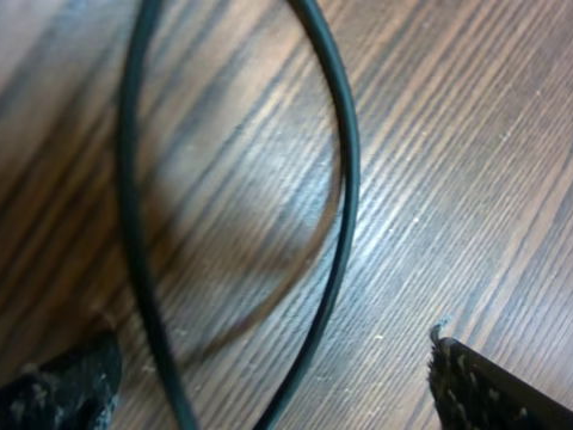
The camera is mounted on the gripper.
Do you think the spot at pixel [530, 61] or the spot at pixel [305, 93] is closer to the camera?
The spot at pixel [305, 93].
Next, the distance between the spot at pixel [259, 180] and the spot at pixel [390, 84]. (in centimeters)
4.6 centimetres.
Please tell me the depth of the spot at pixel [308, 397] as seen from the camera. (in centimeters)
13.0 centimetres.
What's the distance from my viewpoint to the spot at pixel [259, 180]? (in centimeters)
10.0 centimetres.
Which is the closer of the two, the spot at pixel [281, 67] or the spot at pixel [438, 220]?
The spot at pixel [281, 67].
